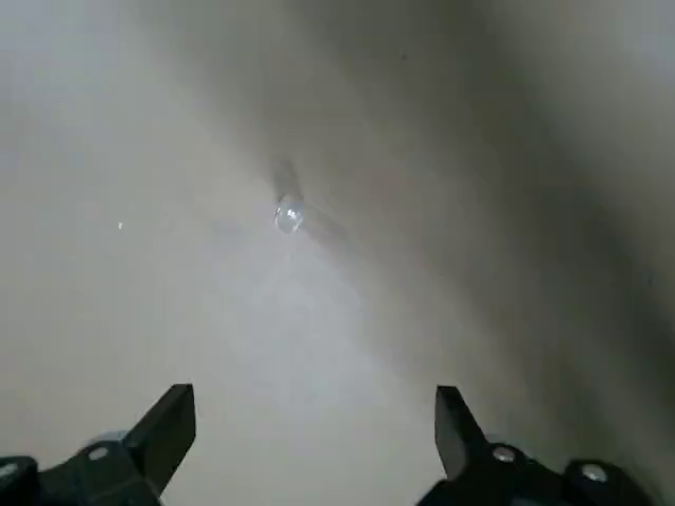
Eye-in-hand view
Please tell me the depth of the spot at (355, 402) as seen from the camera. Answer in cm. ~49.2 cm
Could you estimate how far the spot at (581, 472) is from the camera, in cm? ~8.8 cm
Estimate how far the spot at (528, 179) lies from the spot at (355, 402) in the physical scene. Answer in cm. ~32.3 cm
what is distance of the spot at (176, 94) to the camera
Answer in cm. ~38.8 cm
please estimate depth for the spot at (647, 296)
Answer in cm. ~49.9 cm
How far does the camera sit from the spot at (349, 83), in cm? ~40.2 cm
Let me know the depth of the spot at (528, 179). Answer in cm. ~44.5 cm
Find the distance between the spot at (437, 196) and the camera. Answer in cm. ~43.9 cm
